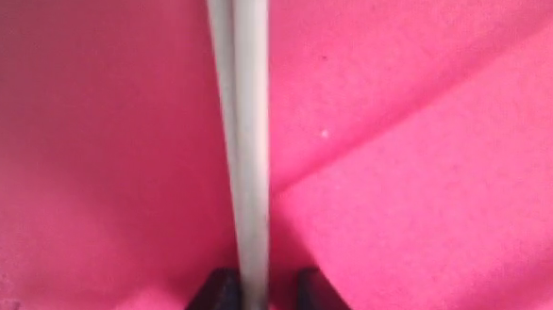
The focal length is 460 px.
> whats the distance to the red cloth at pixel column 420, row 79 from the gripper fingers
About 7 centimetres straight-line.
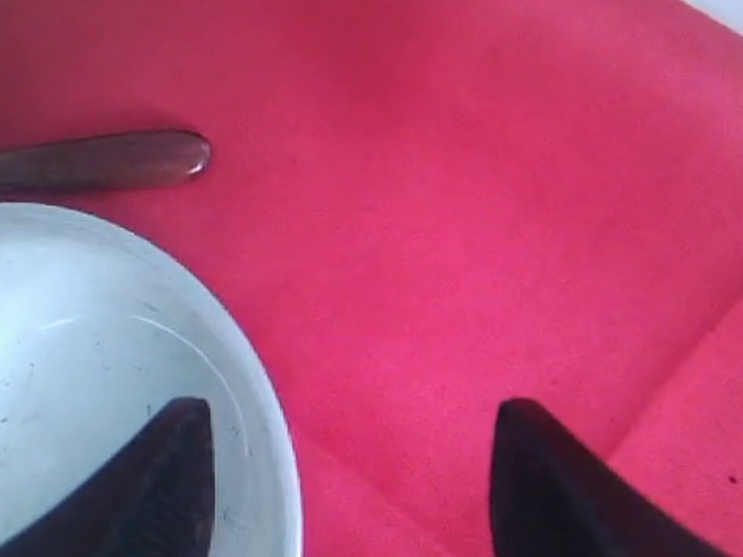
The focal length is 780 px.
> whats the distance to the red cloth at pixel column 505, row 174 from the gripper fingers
About 10 centimetres straight-line.
